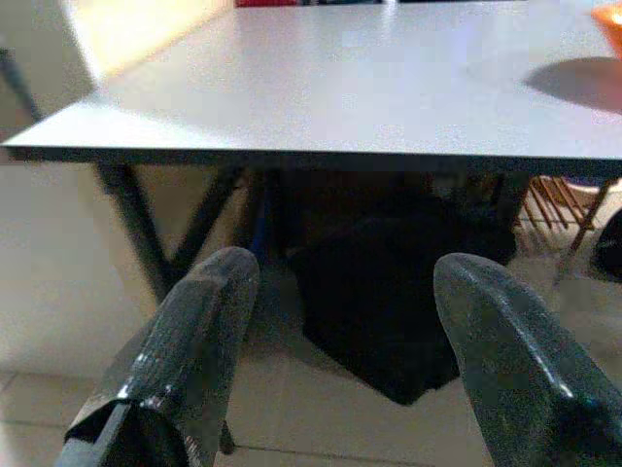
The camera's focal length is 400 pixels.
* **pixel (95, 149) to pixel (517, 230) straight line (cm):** 128
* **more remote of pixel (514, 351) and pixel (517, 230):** pixel (517, 230)
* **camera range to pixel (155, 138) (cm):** 33
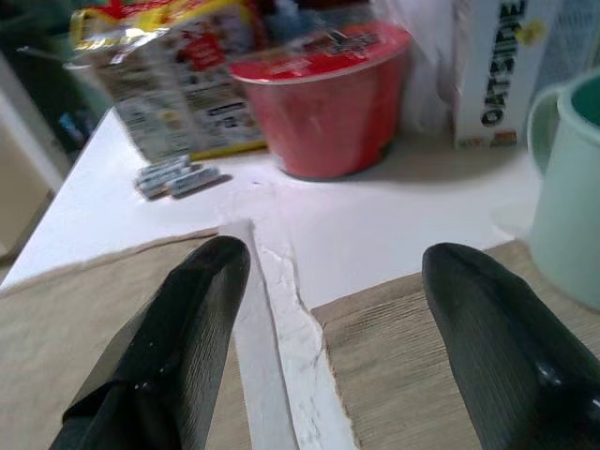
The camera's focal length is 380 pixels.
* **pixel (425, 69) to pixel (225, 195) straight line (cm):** 17
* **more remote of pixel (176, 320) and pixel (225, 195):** pixel (225, 195)
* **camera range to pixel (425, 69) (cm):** 24
